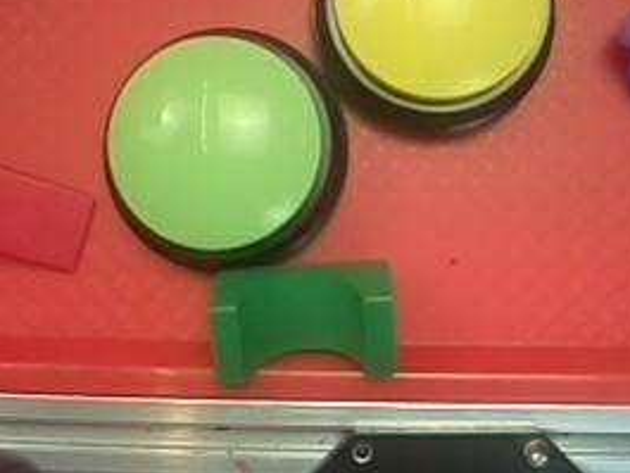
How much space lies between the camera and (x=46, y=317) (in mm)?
295

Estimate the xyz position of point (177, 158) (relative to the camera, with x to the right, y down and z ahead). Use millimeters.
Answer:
(-46, -26, 262)

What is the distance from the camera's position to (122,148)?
264 millimetres

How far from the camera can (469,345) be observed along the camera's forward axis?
28.8cm

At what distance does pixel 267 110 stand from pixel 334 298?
0.067 metres

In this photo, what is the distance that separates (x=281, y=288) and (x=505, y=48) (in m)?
0.110

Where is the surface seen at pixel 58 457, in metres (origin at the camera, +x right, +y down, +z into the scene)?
(-0.092, 0.079, 0.286)

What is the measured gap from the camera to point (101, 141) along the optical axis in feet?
0.973

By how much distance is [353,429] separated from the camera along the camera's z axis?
0.277m

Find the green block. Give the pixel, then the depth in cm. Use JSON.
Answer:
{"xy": [300, 322], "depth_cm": 27.5}

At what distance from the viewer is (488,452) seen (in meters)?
0.265

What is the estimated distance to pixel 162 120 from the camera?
0.261 meters

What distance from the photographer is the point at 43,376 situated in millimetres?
283

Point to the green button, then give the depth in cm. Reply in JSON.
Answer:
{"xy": [219, 139], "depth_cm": 26.1}

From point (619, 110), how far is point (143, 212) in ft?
0.582
